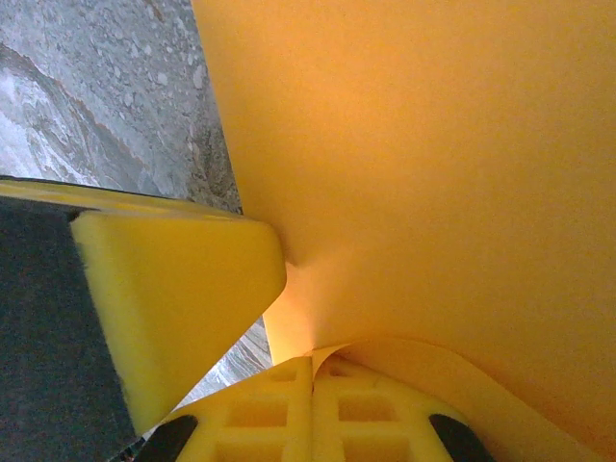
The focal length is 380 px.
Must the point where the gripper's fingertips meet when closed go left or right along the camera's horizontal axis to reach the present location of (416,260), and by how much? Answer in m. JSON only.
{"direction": "right", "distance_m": 0.016}

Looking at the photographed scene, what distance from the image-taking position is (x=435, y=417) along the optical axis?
0.062m

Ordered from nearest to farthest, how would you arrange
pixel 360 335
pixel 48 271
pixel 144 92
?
pixel 48 271 < pixel 360 335 < pixel 144 92

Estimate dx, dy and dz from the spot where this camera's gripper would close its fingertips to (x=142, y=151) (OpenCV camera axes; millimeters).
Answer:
(-52, -60, 21)

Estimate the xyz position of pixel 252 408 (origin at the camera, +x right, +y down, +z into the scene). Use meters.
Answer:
(-0.011, 0.034, 0.071)

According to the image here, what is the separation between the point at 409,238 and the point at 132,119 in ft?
0.302

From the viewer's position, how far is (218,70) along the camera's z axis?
0.077m

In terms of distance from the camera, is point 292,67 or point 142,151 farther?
point 142,151

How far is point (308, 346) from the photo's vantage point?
94 millimetres

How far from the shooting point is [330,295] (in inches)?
3.14

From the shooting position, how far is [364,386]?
7.3cm

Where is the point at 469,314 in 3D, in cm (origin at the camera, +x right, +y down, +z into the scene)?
(2.5, 1.3, 5.9)

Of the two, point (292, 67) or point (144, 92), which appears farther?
point (144, 92)

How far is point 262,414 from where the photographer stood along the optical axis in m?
0.071

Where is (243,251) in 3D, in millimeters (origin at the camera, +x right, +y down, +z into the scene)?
(-13, 4, 72)

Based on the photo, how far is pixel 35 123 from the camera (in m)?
0.183

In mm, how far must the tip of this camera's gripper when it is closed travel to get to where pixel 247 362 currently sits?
38

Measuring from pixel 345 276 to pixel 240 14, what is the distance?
2.06 inches

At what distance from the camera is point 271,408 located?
7.1 centimetres

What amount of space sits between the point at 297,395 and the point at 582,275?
5.0 centimetres

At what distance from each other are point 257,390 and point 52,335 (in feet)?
0.121

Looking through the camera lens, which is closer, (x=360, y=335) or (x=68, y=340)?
(x=68, y=340)

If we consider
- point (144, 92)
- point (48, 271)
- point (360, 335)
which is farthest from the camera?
point (144, 92)

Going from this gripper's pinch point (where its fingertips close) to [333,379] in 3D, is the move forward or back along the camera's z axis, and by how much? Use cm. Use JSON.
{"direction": "back", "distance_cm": 1.7}

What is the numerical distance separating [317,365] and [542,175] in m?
0.058

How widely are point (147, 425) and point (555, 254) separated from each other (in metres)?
0.062

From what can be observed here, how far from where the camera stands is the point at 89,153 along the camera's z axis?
147 millimetres
